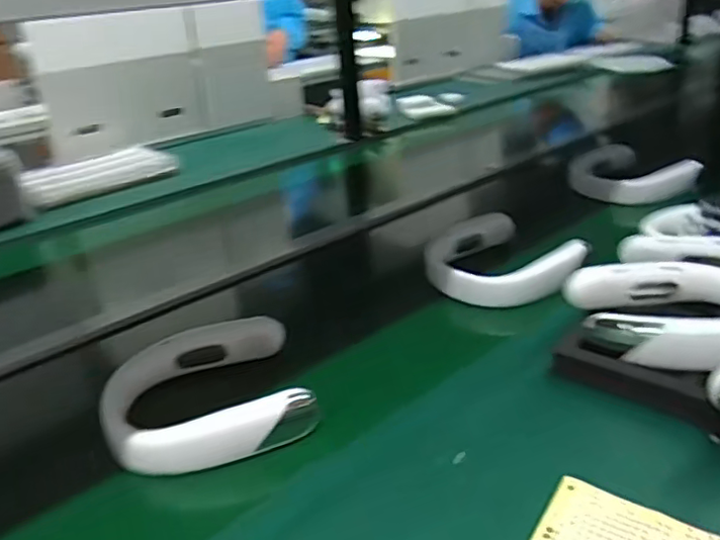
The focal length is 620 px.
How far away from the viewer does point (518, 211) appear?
4.828ft

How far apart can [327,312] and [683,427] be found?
4.681 ft

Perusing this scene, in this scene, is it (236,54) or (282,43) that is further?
(282,43)

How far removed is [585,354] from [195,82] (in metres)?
1.37

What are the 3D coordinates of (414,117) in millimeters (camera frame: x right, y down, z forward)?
(158, -447, 1813)

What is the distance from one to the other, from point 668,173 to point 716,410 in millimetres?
737

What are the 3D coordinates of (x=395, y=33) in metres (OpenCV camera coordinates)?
(0.125, -0.824, 2.155)

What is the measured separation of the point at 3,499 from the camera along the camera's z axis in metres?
1.65

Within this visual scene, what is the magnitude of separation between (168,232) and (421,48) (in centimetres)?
106.9

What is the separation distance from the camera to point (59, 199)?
50.37 inches

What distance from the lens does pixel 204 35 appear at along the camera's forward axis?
5.476ft

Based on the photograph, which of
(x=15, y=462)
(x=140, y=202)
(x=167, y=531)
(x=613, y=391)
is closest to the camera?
(x=167, y=531)

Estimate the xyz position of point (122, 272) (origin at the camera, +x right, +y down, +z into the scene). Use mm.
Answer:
(-677, 7, 1748)

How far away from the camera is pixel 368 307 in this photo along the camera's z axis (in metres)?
1.94

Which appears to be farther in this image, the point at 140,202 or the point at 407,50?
the point at 407,50

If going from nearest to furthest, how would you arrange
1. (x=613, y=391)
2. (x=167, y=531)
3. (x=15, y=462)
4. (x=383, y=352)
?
(x=167, y=531), (x=613, y=391), (x=383, y=352), (x=15, y=462)

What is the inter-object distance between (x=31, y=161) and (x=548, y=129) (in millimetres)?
1986

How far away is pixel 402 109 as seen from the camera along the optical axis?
1.85m

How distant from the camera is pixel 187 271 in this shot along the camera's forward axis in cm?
184.6

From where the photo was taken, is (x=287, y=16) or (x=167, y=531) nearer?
(x=167, y=531)

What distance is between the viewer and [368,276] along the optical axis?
1.92 m

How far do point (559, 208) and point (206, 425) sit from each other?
3.206 feet

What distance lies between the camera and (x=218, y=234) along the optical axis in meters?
1.86
